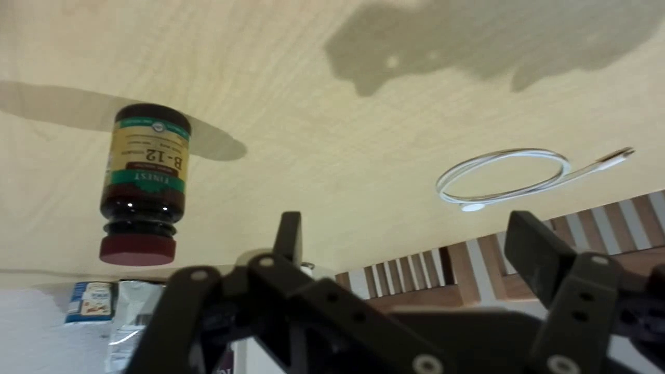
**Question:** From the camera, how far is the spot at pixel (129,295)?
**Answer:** 77.3 cm

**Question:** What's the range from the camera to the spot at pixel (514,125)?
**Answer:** 30.6 cm

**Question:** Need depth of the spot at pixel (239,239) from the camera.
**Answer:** 54.9 cm

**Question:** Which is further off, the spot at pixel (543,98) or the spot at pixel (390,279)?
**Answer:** the spot at pixel (390,279)

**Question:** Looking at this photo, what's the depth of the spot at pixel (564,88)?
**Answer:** 26.4 cm

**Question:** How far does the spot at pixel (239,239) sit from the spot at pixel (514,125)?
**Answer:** 39.2 cm

